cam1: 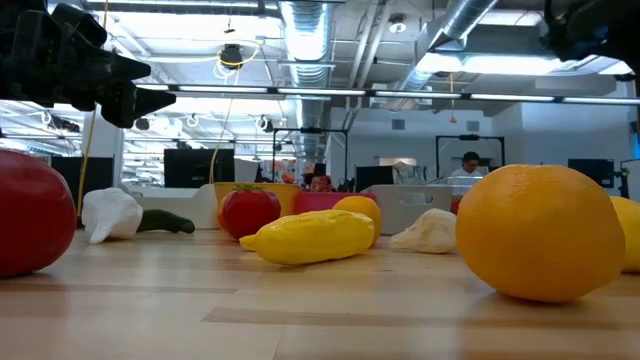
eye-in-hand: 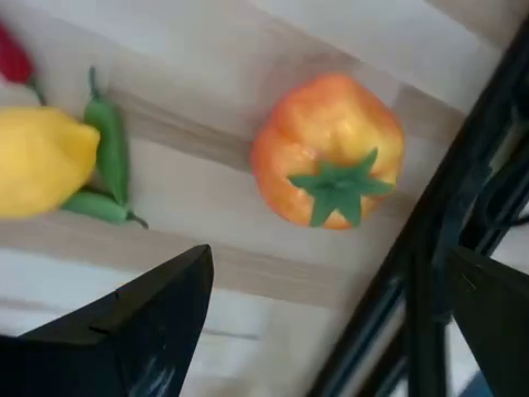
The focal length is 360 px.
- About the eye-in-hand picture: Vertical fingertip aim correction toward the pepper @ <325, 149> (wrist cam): Up
